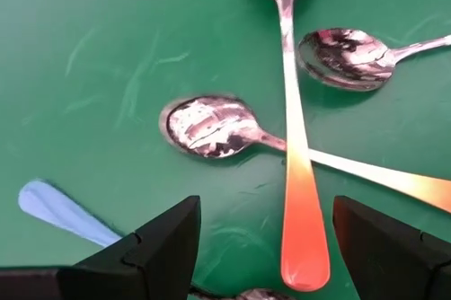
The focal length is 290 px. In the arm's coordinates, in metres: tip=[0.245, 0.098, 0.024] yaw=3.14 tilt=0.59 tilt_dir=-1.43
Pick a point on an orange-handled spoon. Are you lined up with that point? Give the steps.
Orange-handled spoon: at (305, 272)
Going straight down, the gripper lands at: (267, 212)
Offset right in the image ≈ 0.015 m
Offset up in the image ≈ -0.025 m
Image right, in the arm's axes = (cos(yaw), sin(yaw)) = (cos(3.14), sin(3.14)) = (-1.000, 0.002)
Image up, in the arm's axes = (-sin(yaw), cos(yaw)) = (-0.002, -1.000)
Move = offset right × image right + offset up × image up = 0.015 × (-1.000, 0.002) + (-0.025) × (-0.002, -1.000) = (-0.015, 0.025) m
Goal = tip + move = (0.245, 0.098) + (-0.015, 0.025) = (0.230, 0.123) m
Distance to move = √((-0.015)² + 0.025²) = 0.029 m
Lined up (within 0.02 m)? 0.029 ≥ 0.02, so no
